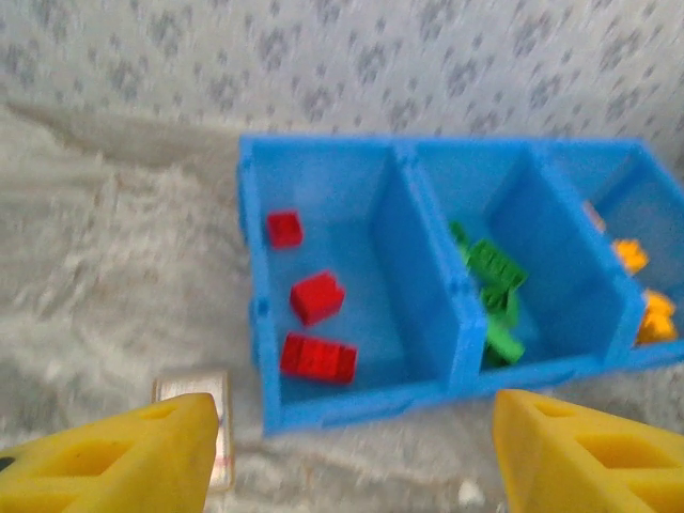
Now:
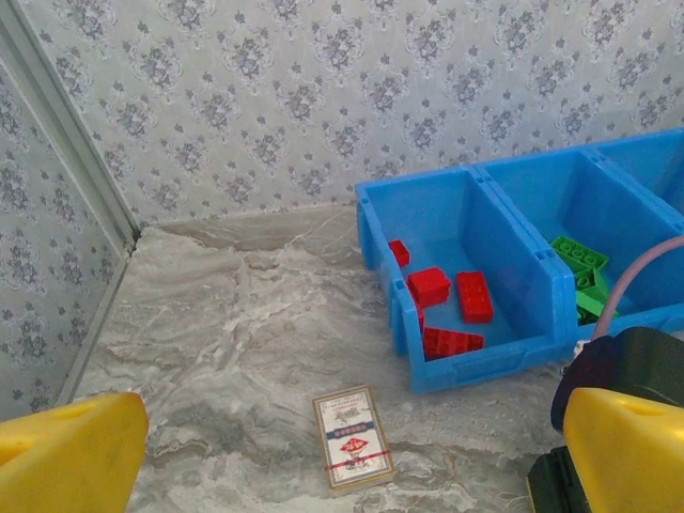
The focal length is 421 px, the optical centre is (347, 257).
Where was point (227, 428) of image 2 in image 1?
[35, 398]
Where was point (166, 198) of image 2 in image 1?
[18, 64]
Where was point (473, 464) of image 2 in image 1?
[331, 480]
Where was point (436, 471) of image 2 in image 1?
[286, 484]
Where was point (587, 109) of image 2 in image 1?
[558, 83]
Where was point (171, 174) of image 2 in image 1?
[25, 32]
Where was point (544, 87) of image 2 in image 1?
[522, 42]
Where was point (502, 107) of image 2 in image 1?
[469, 54]
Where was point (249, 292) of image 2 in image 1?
[110, 219]
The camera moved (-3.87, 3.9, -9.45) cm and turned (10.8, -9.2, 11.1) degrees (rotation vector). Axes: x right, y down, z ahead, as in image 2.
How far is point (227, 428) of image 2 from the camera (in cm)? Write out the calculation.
Match in image 1: (35, 398)
Lens distortion: small
Corrected for the turn = (35, 398) rotated by (-10.8, 9.2, -11.1) degrees = (145, 527)
Shift in y = 527 − 428 = 99 px
Pixels from centre = 527 − 257 = 270 px
Depth = (focal length × move down − pixels from centre × move ahead) / shift = (421 × 3.9 − 270 × (-9.45)) / 99 = (1641.9 − (-2551.5)) / 99 = 4193.4 / 99 = 42.4 cm
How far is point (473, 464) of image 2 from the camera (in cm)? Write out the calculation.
Match in image 1: (331, 480)
Lens distortion: small
Corrected for the turn = (331, 480) rotated by (-10.8, 9.2, -11.1) degrees = (460, 591)
Shift in y = 591 − 464 = 127 px
Pixels from centre = 591 − 257 = 334 px
Depth = (focal length × move down − pixels from centre × move ahead) / shift = (421 × 3.9 − 334 × (-9.45)) / 127 = (1641.9 − (-3156.3)) / 127 = 4798.2 / 127 = 37.8 cm
